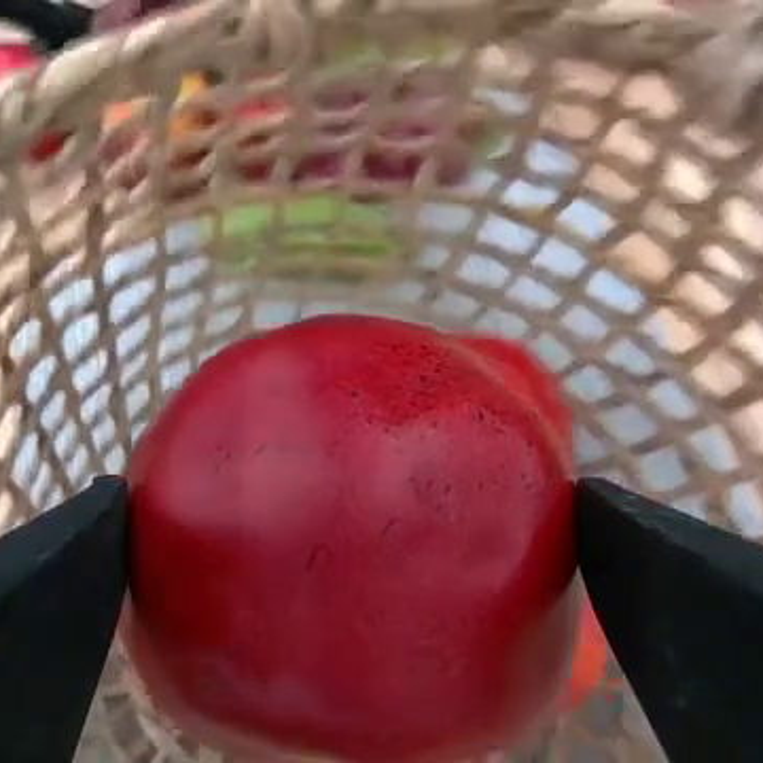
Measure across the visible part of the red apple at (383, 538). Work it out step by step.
True size ≈ 6.4 cm
Edges: (130, 538), (573, 538)
Apparent size = 573 - 130 = 443 px
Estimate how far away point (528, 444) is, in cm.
10.0
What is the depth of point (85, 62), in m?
0.170
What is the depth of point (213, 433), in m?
0.098
